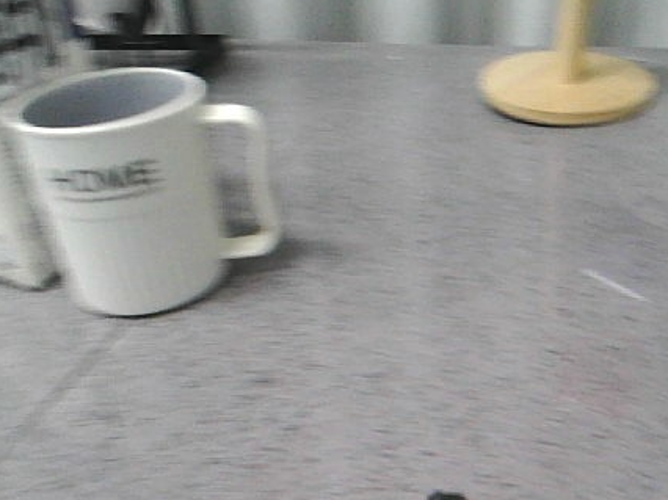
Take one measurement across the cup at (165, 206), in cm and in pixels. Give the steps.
Physical span ≈ 11.3 cm
Endpoints: (110, 70), (201, 293)
Span in the image = √((201 - 110)² + (293 - 70)²) = 241 px
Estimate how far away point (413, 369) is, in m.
0.336
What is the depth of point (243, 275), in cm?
40.5
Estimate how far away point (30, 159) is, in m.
0.331
